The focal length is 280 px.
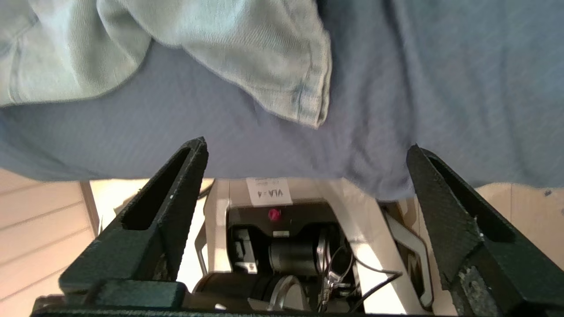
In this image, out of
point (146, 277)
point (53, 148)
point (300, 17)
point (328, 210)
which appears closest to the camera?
point (146, 277)

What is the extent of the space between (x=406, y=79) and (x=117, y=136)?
1.030 ft

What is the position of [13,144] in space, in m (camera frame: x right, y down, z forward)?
(-0.392, -0.022, 0.409)

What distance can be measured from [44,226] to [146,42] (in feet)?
4.309

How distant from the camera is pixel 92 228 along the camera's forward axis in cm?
135.1

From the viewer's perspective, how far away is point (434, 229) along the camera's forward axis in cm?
9.9

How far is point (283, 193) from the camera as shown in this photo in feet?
2.088

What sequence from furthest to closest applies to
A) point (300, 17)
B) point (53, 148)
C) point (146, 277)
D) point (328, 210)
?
point (328, 210) → point (53, 148) → point (300, 17) → point (146, 277)

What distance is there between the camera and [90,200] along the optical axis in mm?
1340

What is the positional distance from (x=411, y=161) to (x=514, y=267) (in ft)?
0.190

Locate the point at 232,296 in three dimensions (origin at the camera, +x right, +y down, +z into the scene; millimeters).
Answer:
(-80, 216, 445)

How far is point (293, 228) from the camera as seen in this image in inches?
25.68

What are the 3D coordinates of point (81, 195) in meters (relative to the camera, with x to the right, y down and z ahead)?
(-0.931, 0.167, 1.300)

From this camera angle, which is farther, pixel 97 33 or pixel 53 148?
pixel 53 148

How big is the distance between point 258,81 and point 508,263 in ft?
0.586

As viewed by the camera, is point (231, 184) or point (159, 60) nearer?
point (159, 60)

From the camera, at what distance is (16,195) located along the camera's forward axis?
1.075 m

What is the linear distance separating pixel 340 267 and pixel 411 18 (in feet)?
1.921

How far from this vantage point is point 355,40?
0.651 ft

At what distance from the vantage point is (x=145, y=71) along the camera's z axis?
0.278 m

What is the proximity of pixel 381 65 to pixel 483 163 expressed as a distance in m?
0.100

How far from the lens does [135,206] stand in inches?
3.22

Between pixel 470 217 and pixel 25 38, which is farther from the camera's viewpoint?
pixel 25 38
